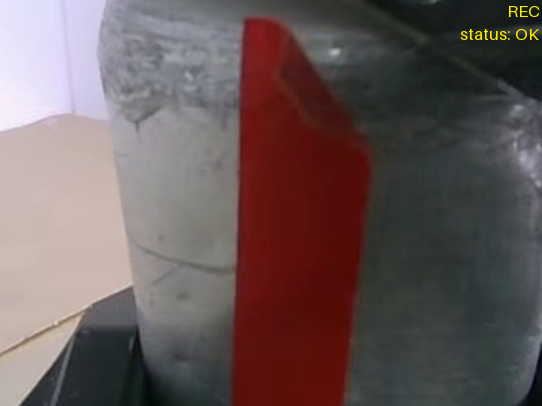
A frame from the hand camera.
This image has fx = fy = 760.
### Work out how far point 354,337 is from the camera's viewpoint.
0.06 metres

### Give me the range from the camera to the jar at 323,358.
0.06 metres

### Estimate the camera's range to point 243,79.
0.06 metres

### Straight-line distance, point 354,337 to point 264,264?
0.01 metres

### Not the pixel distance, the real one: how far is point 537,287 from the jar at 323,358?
0.02 metres

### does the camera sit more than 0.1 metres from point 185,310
nope

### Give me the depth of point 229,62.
0.06 metres

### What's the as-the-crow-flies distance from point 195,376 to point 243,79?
0.03 metres

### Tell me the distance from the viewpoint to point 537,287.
0.06 metres

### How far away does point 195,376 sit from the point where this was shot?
0.07 metres

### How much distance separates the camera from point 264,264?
0.06 metres

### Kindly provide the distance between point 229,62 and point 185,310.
0.02 metres

